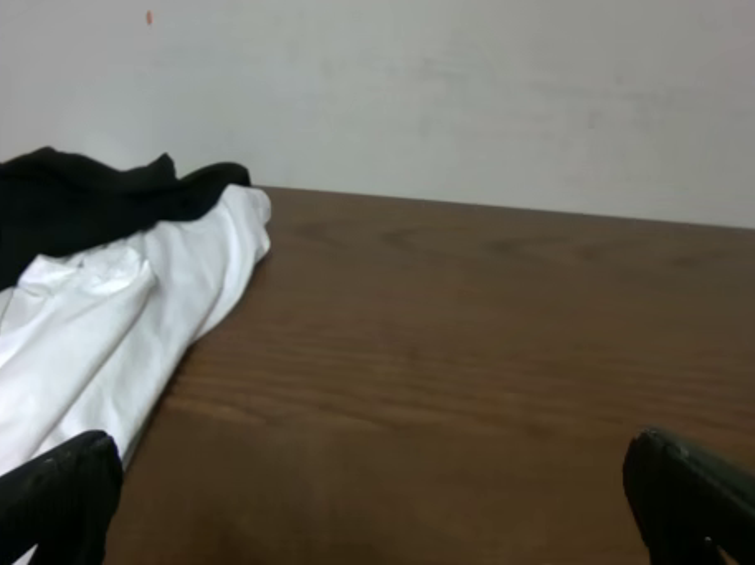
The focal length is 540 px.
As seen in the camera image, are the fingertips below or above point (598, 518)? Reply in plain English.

In the camera image, the fingertips are above point (598, 518).

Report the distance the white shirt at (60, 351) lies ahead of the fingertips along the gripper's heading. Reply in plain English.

The white shirt at (60, 351) lies ahead of the gripper tips, along the gripper axis, by 0.169 m.

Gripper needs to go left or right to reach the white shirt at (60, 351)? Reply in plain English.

Aligning the TCP with the white shirt at (60, 351) requires a shift to the left.

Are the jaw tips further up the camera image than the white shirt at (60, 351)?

No.

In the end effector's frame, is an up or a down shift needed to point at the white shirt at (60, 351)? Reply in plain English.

To aim directly at the white shirt at (60, 351), the end effector must shift, in its own frame, down.

